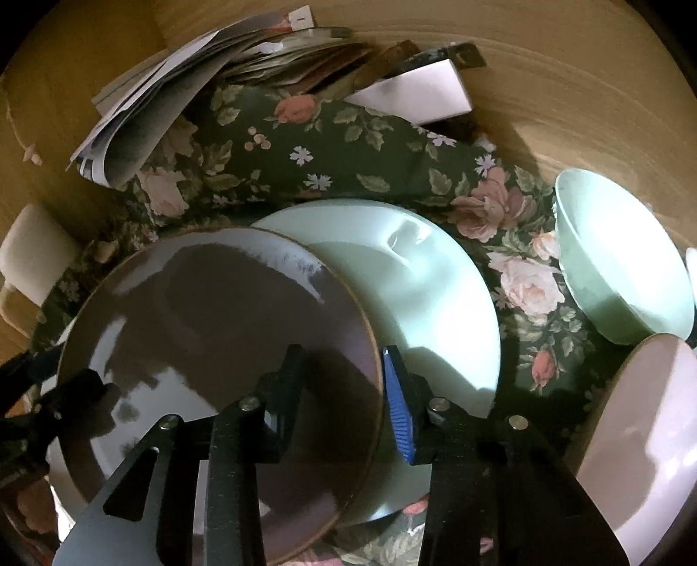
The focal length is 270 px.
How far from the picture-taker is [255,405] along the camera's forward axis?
7.6 cm

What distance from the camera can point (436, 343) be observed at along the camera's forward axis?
0.411 feet

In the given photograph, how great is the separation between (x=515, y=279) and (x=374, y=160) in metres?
0.106

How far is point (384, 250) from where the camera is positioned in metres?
0.158

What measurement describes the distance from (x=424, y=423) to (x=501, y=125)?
0.703ft

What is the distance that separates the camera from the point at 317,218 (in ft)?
0.552

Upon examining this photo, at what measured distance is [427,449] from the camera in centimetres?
6.3

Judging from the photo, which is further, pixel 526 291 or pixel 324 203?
pixel 324 203

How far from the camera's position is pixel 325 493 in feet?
0.271

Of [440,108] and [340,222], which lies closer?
[440,108]

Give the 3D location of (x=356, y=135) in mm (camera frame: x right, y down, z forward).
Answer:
(7, -76, 117)

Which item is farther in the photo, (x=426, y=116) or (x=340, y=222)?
(x=340, y=222)

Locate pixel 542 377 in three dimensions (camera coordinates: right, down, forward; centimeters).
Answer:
(10.4, 4.6, 10.5)

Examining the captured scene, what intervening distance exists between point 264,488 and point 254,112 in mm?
175

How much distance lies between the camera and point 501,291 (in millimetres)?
134

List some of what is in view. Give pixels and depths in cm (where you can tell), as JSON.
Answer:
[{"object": "green plate", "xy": [436, 296], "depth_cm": 13.6}, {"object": "wooden wall", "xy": [544, 87]}, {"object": "pink bowl", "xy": [644, 427]}, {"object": "green bowl", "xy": [623, 270]}]

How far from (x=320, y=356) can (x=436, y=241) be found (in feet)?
0.285

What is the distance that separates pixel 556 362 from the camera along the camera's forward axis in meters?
0.107
